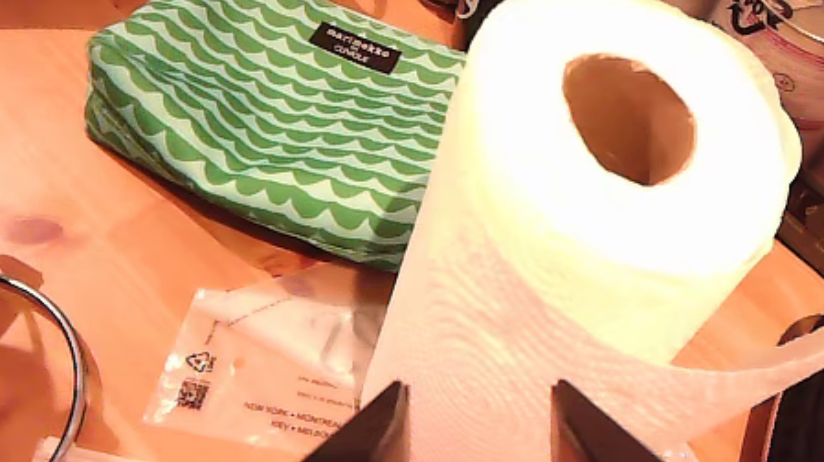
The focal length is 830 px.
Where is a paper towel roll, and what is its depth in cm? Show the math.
Location: (608, 200)
Edges: (466, 62), (669, 440)
Apparent size = sqrt((669 - 466)^2 + (440 - 62)^2) = 429 px
Actual size ≈ 11.6 cm
Distance = focal length * actual size / apparent size = 830 * 11.6 / 429 = 22.4 cm
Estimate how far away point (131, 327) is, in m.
0.394
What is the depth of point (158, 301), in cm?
40.3
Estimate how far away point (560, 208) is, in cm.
20.0
